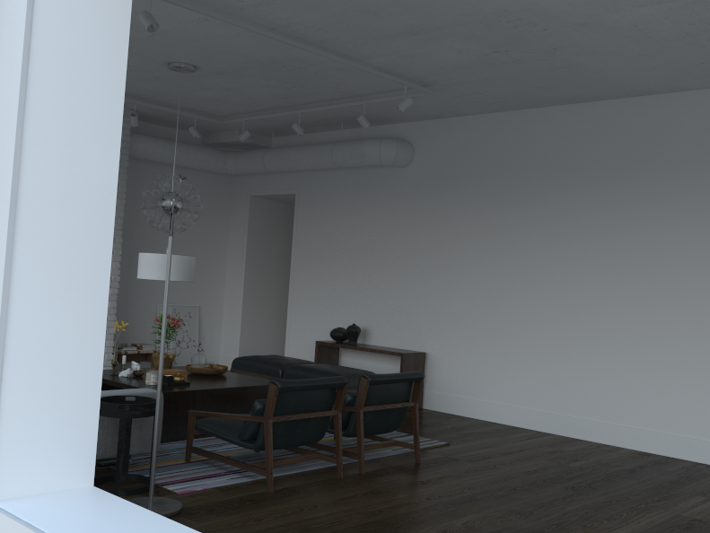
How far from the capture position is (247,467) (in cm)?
519

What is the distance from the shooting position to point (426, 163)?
894 centimetres

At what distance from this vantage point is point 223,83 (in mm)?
7925

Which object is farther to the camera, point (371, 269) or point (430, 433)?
point (371, 269)

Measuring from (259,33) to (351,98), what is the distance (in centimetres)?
234

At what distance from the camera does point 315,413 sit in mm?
5378

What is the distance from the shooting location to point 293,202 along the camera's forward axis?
37.7 feet

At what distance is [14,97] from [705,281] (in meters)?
5.61

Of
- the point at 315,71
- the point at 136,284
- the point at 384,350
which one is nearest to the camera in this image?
the point at 315,71

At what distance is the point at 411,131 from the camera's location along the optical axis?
30.0ft

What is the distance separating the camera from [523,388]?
26.0 feet

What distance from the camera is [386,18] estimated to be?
5593 millimetres

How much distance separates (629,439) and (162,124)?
6866 mm

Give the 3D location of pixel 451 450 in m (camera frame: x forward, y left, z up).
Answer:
(6.61, -0.80, -1.53)

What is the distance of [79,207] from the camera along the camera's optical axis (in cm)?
273

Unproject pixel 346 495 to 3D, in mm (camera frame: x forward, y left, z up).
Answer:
(5068, 55, -1445)

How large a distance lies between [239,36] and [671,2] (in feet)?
10.6

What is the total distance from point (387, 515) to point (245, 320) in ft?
22.0

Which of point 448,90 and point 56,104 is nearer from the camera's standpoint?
point 56,104

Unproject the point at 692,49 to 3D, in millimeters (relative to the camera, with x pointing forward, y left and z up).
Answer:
(5778, -2505, 1609)

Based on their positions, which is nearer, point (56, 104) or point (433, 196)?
point (56, 104)

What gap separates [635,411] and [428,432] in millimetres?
1871

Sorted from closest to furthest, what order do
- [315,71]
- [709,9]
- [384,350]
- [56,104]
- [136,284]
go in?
[56,104] < [709,9] < [315,71] < [384,350] < [136,284]
